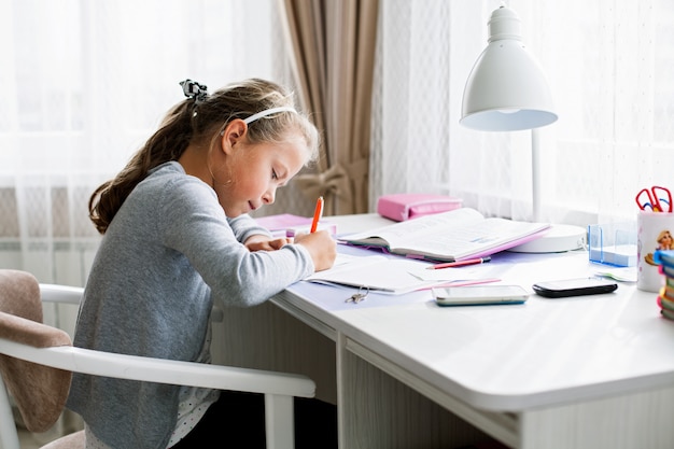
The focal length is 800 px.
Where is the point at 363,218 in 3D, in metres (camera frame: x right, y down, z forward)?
(0.07, -0.02, 2.01)

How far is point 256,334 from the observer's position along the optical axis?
5.89 feet

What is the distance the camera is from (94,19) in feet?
7.80

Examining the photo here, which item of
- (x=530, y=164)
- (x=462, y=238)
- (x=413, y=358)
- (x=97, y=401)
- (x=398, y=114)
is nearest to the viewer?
(x=413, y=358)

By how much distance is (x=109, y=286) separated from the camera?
1254mm

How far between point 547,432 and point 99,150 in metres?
1.97

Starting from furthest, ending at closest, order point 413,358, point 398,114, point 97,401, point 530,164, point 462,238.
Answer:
point 398,114
point 530,164
point 462,238
point 97,401
point 413,358

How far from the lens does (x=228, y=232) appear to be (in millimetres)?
1199

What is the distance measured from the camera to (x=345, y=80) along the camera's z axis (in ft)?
7.82

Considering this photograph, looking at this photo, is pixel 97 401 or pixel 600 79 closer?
pixel 97 401

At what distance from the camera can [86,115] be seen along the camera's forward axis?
7.91 ft

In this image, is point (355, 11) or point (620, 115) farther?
point (355, 11)

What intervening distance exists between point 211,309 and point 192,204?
0.28m

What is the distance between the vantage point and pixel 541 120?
1.54 m

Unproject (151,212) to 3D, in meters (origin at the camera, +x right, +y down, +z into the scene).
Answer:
(-0.29, -0.02, 1.23)

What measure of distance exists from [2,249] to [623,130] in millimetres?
1903

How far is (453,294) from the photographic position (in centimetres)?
110

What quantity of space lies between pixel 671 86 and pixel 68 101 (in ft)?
5.76

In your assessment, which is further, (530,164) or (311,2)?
(311,2)

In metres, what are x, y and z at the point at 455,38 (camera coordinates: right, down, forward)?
(0.30, -0.47, 2.00)

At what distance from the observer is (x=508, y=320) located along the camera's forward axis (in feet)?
3.29

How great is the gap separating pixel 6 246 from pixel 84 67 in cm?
61

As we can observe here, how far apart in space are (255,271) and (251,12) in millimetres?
1494
